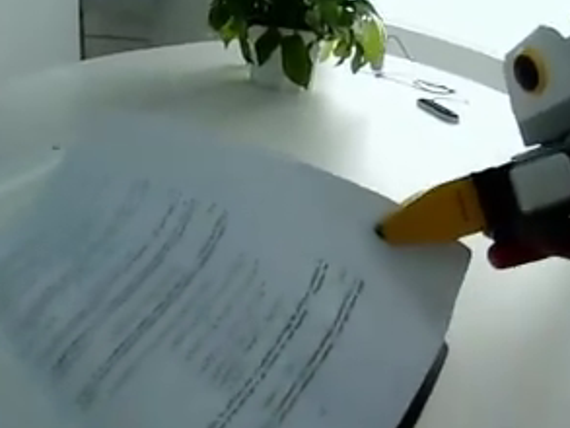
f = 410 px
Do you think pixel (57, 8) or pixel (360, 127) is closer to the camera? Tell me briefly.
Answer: Pixel (360, 127), by the look of it.
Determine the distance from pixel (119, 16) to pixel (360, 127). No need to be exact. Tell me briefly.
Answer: Straight line: 10 feet.
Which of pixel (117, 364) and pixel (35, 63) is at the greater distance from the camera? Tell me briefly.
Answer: Pixel (35, 63), by depth.
